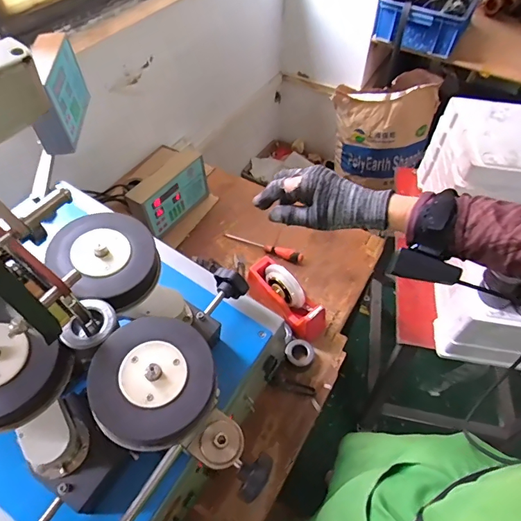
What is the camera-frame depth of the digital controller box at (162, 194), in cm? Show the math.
Edges: (137, 219), (202, 157)
Real size across the line of sight: about 24.1 cm
Size in pixels = sqrt((202 - 137)^2 + (219 - 157)^2) = 90 px
Focal length: about 410 px
Distance = focal length * real size / size in pixels = 410 * 24.1 / 90 = 109.8 cm
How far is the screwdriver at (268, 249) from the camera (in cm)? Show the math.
Edges: (226, 233), (301, 262)
Real size across the line of sight: about 21.4 cm
Size in pixels = sqrt((301 - 226)^2 + (262 - 233)^2) = 80 px
Distance = focal length * real size / size in pixels = 410 * 21.4 / 80 = 109.7 cm
